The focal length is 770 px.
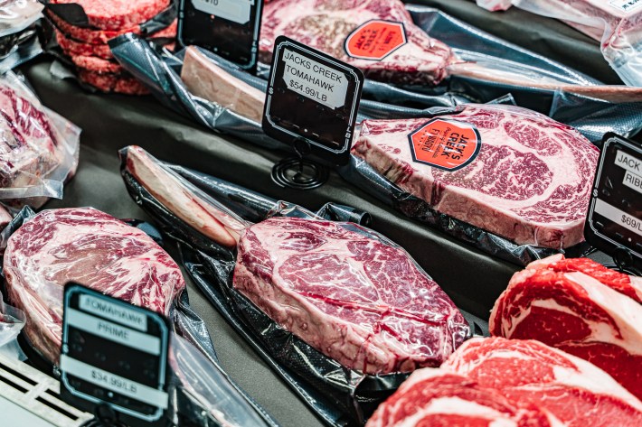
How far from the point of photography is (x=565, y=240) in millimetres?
2135

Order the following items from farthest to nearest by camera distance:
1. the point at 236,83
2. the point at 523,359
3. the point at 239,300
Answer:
the point at 236,83 > the point at 239,300 > the point at 523,359

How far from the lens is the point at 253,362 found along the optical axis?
2109mm

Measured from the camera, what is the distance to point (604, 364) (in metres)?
1.77

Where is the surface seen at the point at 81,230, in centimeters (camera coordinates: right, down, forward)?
(-69, 5, 220)

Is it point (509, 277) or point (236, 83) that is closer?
point (509, 277)

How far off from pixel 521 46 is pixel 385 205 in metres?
1.02

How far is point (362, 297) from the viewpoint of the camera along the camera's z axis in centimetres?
196

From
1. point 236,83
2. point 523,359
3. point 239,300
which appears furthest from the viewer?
point 236,83

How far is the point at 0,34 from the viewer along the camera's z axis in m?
2.73

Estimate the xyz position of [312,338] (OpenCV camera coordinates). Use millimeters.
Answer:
(-22, 317, 1943)

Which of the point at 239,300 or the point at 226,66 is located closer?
the point at 239,300

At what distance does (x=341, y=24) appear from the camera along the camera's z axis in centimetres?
292

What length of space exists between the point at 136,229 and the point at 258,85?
0.71 meters

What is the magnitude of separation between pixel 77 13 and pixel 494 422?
206 centimetres

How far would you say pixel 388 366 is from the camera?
1.84 m

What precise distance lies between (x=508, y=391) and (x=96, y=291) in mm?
864

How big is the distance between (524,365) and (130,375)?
838 mm

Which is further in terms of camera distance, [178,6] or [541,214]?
[178,6]

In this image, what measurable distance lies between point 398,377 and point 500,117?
1.03 m

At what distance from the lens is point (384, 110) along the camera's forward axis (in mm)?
2611

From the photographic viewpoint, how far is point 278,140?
97.7 inches

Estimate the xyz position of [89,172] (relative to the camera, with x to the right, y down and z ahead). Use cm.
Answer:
(-85, -15, 281)
